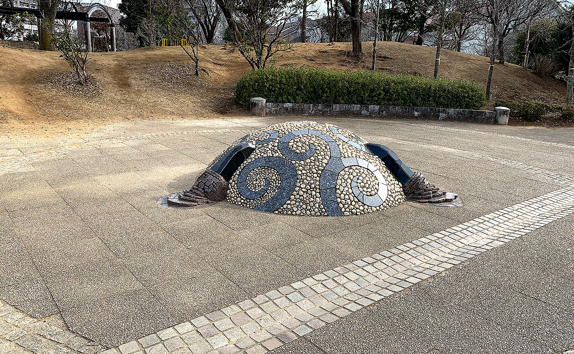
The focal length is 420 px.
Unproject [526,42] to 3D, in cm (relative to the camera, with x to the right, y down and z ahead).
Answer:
(1222, -686, 2153)

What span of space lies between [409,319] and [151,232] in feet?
9.89

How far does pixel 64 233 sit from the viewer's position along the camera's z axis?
15.8 feet

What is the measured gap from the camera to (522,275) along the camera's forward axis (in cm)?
404

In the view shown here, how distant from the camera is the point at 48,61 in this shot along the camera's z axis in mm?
17344

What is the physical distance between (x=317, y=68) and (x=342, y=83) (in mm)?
2003

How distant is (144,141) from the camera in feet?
32.9

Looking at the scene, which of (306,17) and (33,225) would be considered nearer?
(33,225)

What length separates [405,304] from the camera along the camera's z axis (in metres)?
3.56

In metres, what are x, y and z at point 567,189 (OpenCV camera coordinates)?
(4.59, 0.20, 6.90)

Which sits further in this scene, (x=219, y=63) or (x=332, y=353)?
(x=219, y=63)

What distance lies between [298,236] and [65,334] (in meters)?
2.51

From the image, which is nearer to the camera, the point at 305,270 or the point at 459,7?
the point at 305,270

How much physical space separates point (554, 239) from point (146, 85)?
1471 cm

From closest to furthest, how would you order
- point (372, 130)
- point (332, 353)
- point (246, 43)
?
1. point (332, 353)
2. point (372, 130)
3. point (246, 43)

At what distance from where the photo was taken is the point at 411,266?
4.24 meters

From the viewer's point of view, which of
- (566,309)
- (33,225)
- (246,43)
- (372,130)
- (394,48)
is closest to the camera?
(566,309)

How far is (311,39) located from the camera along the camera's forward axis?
127 feet

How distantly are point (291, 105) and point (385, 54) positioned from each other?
888 cm

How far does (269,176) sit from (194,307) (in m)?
2.39

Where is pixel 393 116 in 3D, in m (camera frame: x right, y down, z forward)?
(3.71, -2.13, 14.71)

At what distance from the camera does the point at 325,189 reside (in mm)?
5387

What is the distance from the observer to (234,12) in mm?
17719
